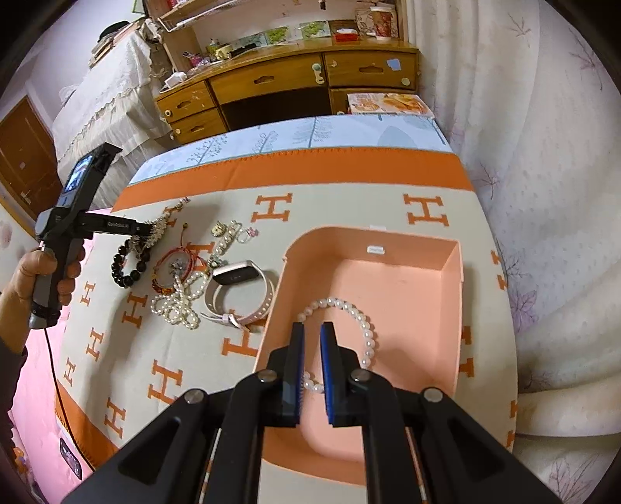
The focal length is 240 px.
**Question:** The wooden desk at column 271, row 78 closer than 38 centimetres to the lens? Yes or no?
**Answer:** no

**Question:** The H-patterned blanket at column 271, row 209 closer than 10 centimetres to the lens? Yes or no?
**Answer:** no

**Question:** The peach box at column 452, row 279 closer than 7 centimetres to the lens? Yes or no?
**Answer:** no

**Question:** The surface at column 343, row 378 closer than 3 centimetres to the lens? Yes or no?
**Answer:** no

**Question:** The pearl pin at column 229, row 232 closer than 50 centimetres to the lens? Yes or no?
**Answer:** yes

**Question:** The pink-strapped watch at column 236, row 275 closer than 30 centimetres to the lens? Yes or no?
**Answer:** yes

